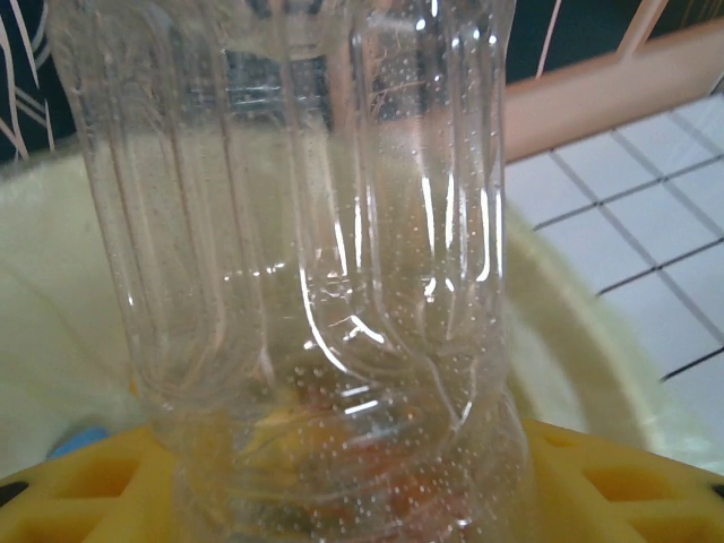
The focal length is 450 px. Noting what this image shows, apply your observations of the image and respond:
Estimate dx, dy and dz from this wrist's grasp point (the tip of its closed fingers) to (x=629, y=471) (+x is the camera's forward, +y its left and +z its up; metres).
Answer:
(-0.024, -0.041, 0.003)

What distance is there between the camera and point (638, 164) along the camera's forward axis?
1.866 ft

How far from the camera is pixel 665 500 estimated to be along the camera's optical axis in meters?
0.061

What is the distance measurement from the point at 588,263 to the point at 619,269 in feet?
0.108

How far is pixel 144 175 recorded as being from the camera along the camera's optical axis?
12.8 centimetres

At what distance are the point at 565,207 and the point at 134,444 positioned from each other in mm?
549

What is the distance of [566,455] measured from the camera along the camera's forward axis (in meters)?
0.072

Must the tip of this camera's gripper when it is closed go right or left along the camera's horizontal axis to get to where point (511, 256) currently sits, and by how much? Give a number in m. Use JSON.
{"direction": "right", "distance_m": 0.048}

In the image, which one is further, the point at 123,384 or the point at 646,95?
the point at 646,95

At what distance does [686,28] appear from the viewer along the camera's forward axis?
20.76 inches

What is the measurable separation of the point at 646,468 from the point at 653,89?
27.24 inches

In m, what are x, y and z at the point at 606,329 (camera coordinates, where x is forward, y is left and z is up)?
(0.128, -0.071, -0.016)

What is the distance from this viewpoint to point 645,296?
0.469m

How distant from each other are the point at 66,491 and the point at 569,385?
0.128 metres

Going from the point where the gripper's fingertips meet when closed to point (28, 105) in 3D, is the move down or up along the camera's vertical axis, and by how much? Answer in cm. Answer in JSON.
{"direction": "up", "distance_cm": 14.8}

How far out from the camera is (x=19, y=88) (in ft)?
0.949

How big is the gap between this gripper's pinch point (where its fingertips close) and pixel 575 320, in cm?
7.6

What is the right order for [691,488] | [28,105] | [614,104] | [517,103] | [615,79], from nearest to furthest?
[691,488]
[28,105]
[517,103]
[615,79]
[614,104]

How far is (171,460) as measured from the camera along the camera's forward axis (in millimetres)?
71

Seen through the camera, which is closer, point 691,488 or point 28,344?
point 691,488

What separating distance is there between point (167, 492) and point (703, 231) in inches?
24.54

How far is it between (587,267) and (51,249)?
485mm

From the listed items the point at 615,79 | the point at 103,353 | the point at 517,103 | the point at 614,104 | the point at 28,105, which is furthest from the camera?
the point at 614,104

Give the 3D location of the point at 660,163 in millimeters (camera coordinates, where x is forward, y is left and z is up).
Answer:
(569, -386, 142)

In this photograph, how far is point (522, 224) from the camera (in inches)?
5.85

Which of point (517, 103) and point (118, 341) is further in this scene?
point (517, 103)

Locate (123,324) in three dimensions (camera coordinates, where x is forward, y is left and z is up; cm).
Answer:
(23.5, 12.5, -2.6)
